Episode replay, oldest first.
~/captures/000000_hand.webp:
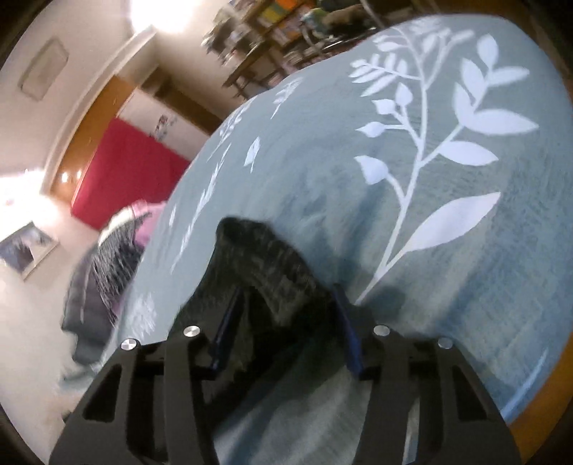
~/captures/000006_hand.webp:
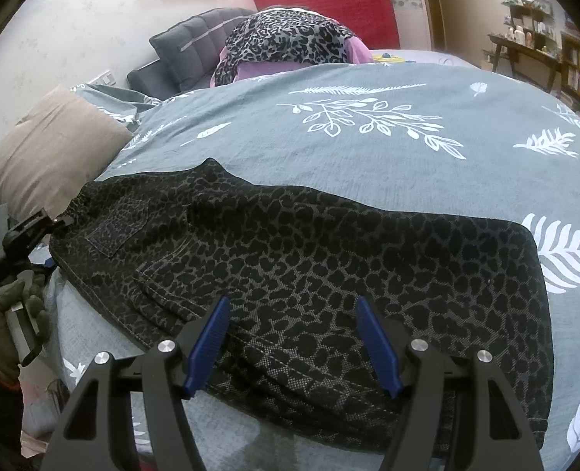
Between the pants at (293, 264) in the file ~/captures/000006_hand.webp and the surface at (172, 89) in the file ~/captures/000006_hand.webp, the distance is 142 cm.
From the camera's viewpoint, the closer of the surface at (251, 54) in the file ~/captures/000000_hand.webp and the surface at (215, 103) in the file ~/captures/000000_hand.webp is the surface at (251, 54) in the file ~/captures/000000_hand.webp.
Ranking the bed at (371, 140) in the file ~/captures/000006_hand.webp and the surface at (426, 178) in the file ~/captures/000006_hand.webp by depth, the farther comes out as the bed at (371, 140) in the file ~/captures/000006_hand.webp.
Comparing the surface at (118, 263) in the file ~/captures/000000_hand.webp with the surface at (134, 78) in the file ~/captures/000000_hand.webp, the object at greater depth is the surface at (134, 78) in the file ~/captures/000000_hand.webp.
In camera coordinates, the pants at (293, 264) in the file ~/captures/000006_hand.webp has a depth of 16 cm.
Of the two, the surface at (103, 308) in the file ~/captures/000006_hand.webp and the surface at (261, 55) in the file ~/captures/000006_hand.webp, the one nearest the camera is the surface at (103, 308) in the file ~/captures/000006_hand.webp.
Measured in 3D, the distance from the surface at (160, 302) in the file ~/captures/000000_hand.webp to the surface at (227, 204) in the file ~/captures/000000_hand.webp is 26 cm.
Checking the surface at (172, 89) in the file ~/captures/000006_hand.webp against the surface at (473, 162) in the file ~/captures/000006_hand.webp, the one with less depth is the surface at (473, 162) in the file ~/captures/000006_hand.webp.
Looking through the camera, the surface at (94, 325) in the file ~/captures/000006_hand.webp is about 17 cm away.
